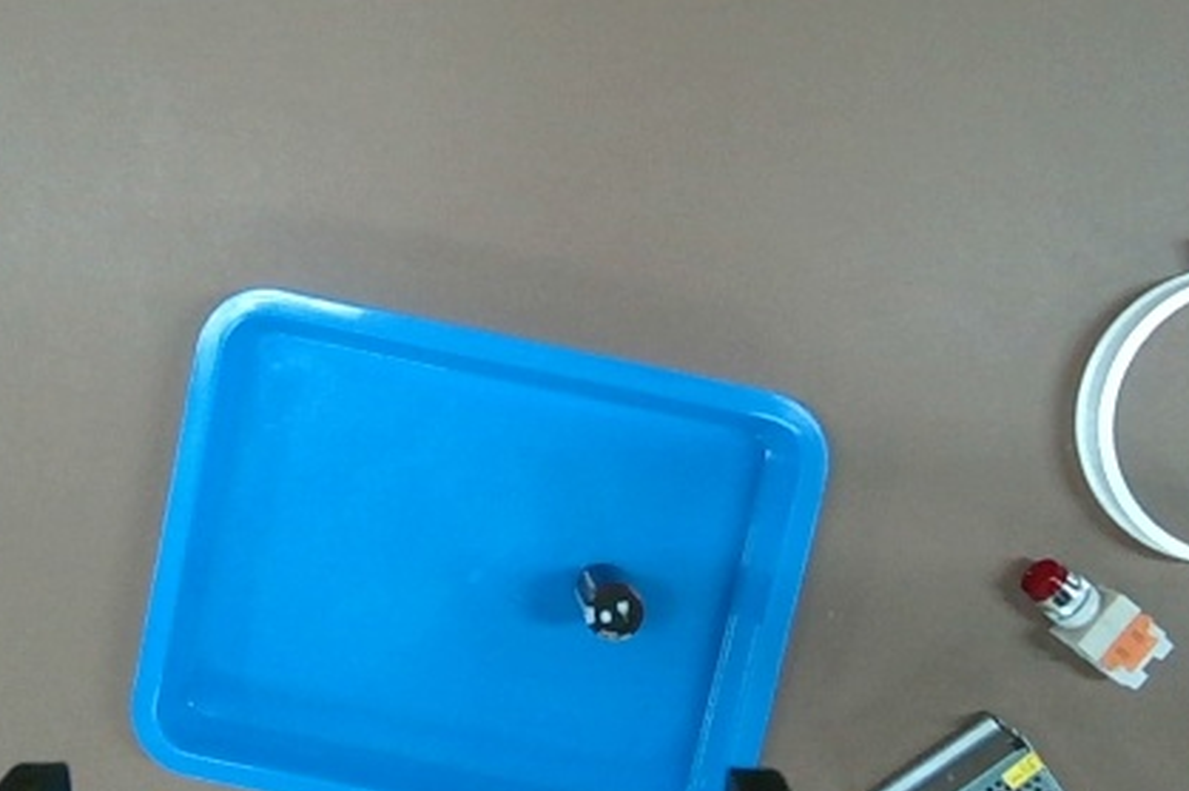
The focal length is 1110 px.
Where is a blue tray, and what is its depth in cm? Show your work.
Pixel: (396, 487)
Endpoints: (166, 519), (782, 644)
Size in pixels = √((782 - 166)² + (644 - 519)²) = 629 px
Actual size ≈ 33.3 cm
Depth = focal length × actual size / size in pixels = 1110 × 33.3 / 629 = 58.8 cm
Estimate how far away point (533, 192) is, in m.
0.59
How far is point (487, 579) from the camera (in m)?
0.61
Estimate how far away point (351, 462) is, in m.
0.60
